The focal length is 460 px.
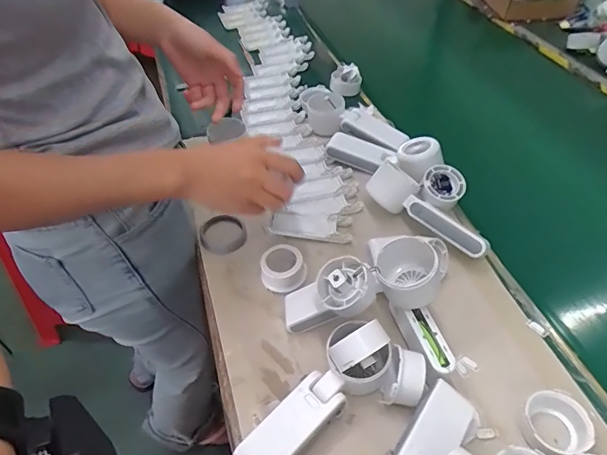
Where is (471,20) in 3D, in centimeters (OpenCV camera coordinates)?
(41.5, -51.3, 113.2)

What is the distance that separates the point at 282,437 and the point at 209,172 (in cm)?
24.1

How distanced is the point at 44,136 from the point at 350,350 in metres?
0.331

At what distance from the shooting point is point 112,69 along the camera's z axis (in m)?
0.465

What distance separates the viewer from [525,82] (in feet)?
3.471

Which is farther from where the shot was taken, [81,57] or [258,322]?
[258,322]

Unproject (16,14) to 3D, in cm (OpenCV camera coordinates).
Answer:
(-20.7, -15.4, 32.7)

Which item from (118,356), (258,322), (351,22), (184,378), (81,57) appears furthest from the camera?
(351,22)

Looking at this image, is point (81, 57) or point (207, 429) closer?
point (81, 57)

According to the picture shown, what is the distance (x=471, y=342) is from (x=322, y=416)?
0.183m

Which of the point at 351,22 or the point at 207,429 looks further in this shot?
the point at 351,22

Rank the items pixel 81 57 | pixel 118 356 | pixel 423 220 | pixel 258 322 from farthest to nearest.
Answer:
1. pixel 118 356
2. pixel 423 220
3. pixel 258 322
4. pixel 81 57

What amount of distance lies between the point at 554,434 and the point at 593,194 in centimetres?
72.2

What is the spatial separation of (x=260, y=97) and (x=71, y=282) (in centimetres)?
46.1

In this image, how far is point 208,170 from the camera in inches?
16.47

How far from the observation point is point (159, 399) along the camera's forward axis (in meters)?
0.857

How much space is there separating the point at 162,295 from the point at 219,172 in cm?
20.3

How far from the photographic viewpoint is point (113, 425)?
1.083 meters

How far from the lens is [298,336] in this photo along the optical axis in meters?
0.480

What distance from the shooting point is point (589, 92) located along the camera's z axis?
86.2 cm

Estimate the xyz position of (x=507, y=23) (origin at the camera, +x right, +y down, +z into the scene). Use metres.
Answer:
(0.449, -0.451, 1.010)

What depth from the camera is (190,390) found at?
2.660 feet

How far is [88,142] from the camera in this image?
1.424 feet
